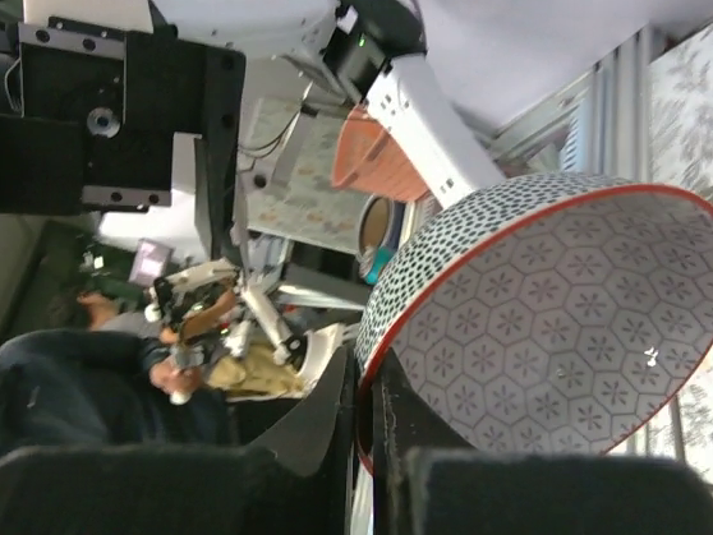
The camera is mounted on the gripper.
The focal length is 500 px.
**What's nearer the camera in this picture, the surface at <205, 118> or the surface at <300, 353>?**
surface at <205, 118>

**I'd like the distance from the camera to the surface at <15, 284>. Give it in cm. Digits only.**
380.4

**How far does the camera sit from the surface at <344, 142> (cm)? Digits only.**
103.9

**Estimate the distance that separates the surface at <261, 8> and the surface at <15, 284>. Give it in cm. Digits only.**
418.7

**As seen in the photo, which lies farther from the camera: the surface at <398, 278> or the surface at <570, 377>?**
surface at <570, 377>

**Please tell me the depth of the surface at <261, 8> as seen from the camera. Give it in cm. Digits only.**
44.6

